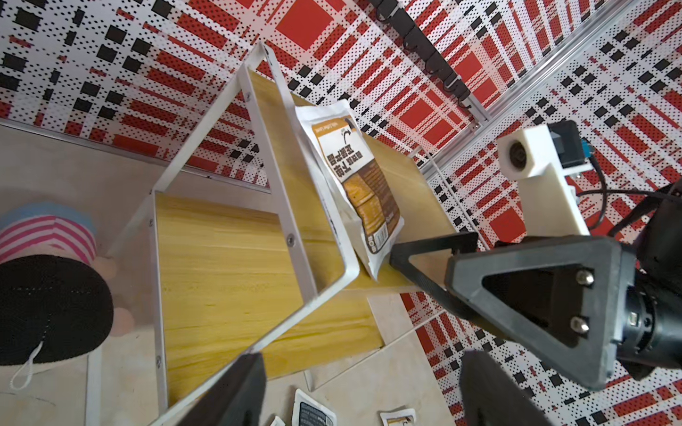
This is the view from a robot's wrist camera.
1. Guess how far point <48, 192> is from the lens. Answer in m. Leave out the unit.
0.439
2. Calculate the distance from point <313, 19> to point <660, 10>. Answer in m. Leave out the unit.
0.762
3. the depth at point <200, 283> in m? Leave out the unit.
0.324
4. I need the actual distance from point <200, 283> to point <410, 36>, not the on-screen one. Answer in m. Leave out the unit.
0.477
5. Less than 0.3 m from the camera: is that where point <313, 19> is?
Nope
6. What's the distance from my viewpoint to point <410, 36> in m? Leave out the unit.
0.523
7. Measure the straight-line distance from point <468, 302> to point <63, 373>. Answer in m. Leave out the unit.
0.415
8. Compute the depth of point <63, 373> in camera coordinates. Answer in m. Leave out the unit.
0.357
